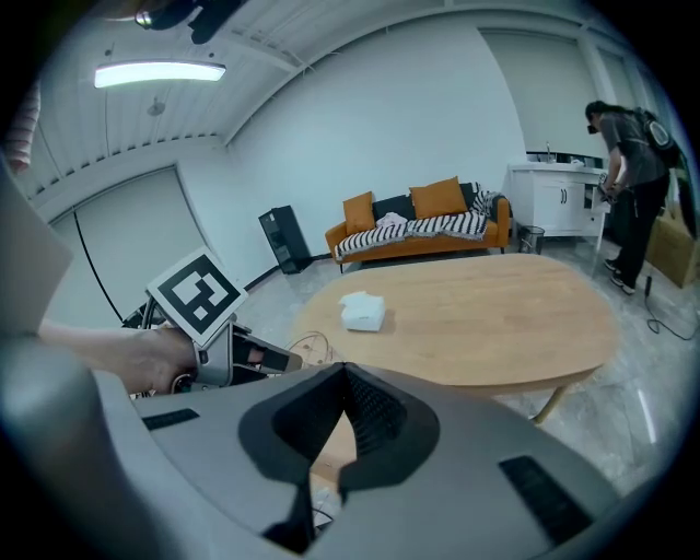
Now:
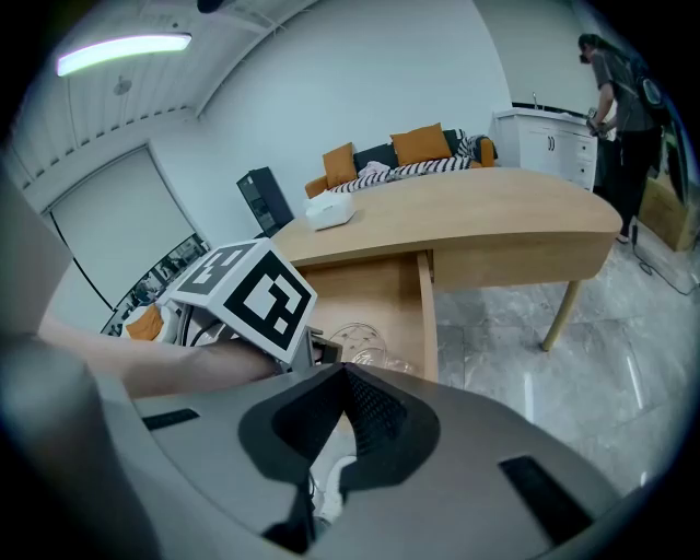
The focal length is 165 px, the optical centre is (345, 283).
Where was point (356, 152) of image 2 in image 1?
[375, 201]
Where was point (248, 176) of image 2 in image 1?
[270, 213]
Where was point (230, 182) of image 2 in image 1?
[252, 215]
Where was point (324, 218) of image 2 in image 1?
[358, 323]
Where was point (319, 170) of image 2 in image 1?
[339, 214]
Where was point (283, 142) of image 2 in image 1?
[306, 183]
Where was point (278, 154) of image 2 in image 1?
[300, 194]
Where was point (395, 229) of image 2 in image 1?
[423, 360]
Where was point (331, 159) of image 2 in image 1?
[351, 206]
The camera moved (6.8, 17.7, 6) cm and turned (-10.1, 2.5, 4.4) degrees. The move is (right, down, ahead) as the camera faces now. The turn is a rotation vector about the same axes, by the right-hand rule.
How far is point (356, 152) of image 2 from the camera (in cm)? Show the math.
Match in image 1: (375, 201)
Lens distortion: too large to triangulate
Depth ~ 164.8 cm
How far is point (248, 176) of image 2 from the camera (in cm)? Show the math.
Match in image 1: (270, 213)
Lens distortion: too large to triangulate
Depth ~ 183.7 cm
